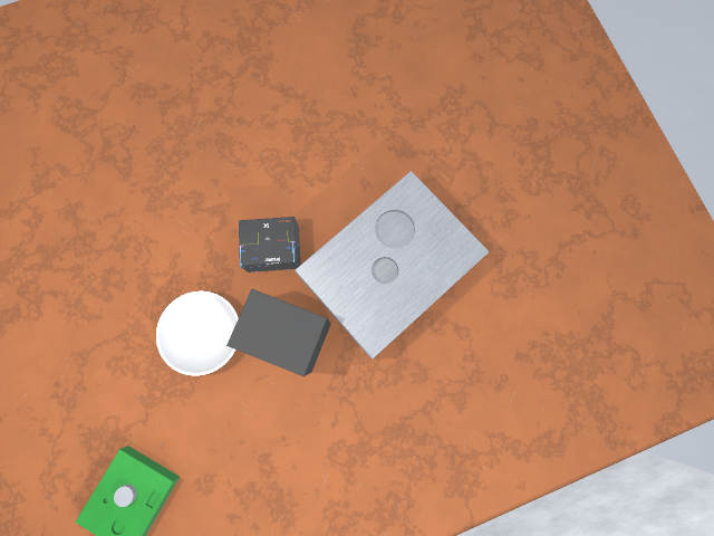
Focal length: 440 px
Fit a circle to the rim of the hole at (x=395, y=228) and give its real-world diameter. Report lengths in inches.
1.8
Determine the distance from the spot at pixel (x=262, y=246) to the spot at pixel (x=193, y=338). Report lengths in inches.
5.6
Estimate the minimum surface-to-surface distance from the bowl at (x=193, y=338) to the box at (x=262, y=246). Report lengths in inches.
1.6
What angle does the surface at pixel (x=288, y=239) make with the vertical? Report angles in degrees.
90
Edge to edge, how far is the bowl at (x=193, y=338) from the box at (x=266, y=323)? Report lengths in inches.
0.2
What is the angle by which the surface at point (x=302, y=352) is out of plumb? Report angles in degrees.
90
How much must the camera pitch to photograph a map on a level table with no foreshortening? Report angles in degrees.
11
